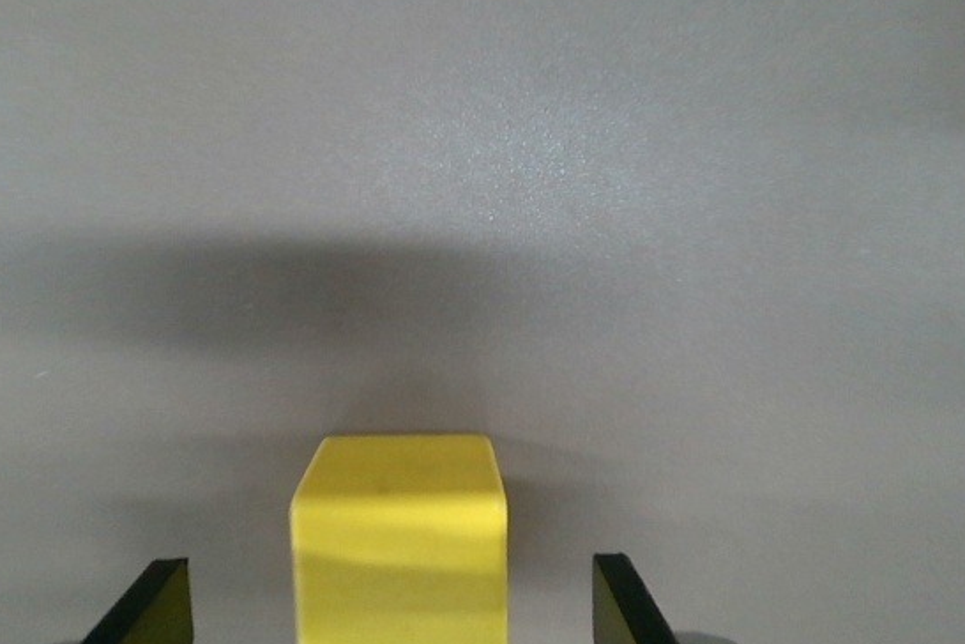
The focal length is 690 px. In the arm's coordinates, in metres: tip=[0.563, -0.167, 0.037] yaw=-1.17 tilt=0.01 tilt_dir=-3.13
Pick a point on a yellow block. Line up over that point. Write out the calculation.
Yellow block: at (400, 565)
Spot straight below the gripper: (392, 568)
Gap right in the image ≈ 0.002 m
Gap up in the image ≈ 0.006 m
Image right, in the arm's axes = (cos(yaw), sin(yaw)) = (cos(-1.17), sin(-1.17)) = (0.390, -0.921)
Image up, in the arm's axes = (-sin(yaw), cos(yaw)) = (0.921, 0.390)
Move = gap right · image right + gap up · image up = 0.002 · (0.390, -0.921) + 0.006 · (0.921, 0.390) = (0.006, 0.000) m
Target = tip + move = (0.563, -0.167) + (0.006, 0.000) = (0.569, -0.167) m
Length of the move = √(0.006² + 0.000²) = 0.006 m
Lined up to begin with (within 0.02 m)? 0.006 < 0.02, so yes
